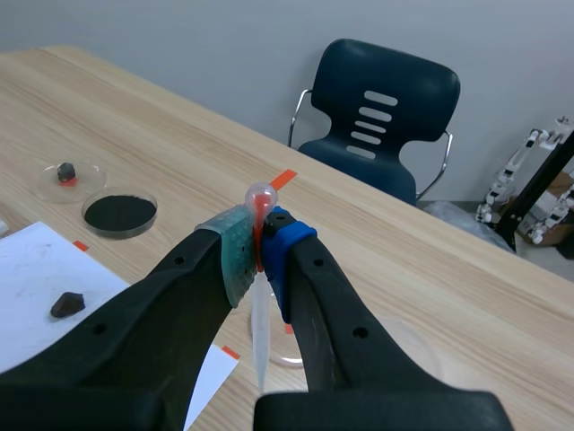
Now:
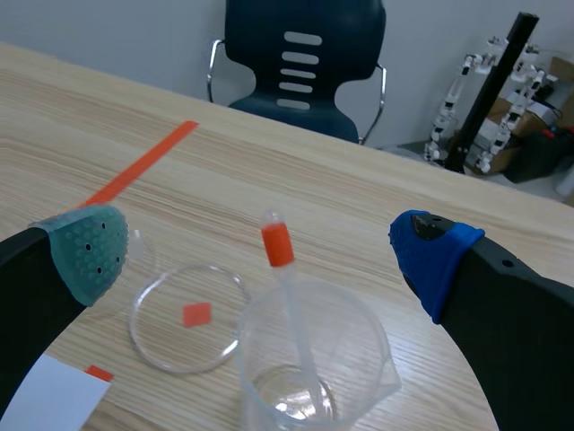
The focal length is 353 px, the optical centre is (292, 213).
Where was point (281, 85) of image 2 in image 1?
[352, 134]
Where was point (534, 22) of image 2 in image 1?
out of view
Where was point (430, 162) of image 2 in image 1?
[481, 223]
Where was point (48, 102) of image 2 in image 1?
[187, 139]
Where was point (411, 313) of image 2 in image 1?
[451, 359]
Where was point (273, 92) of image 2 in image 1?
[345, 138]
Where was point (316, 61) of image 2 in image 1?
[388, 119]
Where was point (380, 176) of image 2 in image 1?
[439, 242]
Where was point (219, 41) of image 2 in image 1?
[307, 91]
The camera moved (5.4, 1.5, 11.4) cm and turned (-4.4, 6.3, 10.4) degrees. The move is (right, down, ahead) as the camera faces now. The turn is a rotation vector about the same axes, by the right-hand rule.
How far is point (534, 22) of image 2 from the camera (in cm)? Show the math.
Match in image 1: out of view, so can't triangulate
Depth by eye ≈ 134.5 cm
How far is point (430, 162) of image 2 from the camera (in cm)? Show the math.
Match in image 1: (481, 223)
Lens distortion: small
Corrected for the turn = (481, 223) rotated by (4.4, -6.3, -10.4) degrees = (431, 167)
Disparity in y = 167 - 162 = 5 px, too small to triangulate
Depth by eye ≈ 179.3 cm
